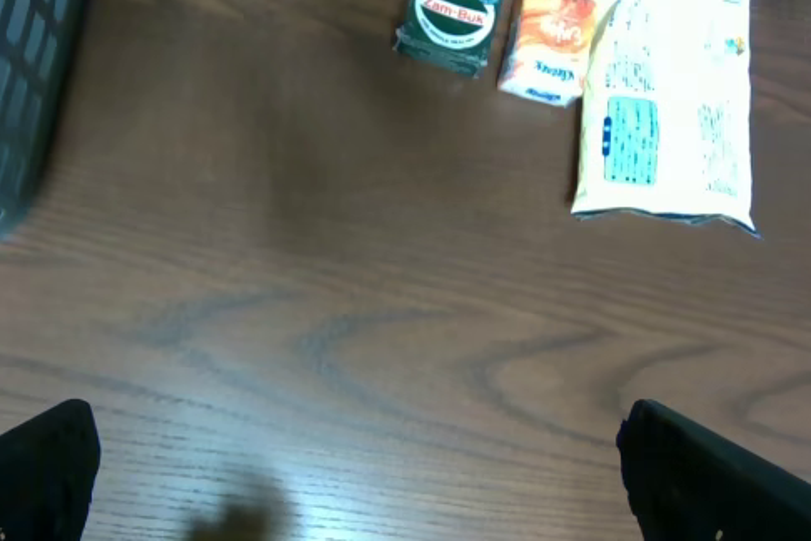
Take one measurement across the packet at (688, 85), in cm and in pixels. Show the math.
Real span ≈ 11.7 cm
Endpoints: (586, 80), (750, 89)
Apparent span = √((750 − 586)² + (89 − 80)²) = 164 px
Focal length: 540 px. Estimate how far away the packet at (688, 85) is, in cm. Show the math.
Distance = focal length × real span ÷ apparent span = 540 × 11.7 ÷ 164 = 38.5 cm
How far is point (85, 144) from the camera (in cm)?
34.7
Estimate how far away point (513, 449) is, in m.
0.354
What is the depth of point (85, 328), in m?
0.333
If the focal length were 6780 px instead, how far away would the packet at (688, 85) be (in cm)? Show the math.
Distance = focal length × real span ÷ apparent span = 6780 × 11.7 ÷ 164 = 483.7 cm
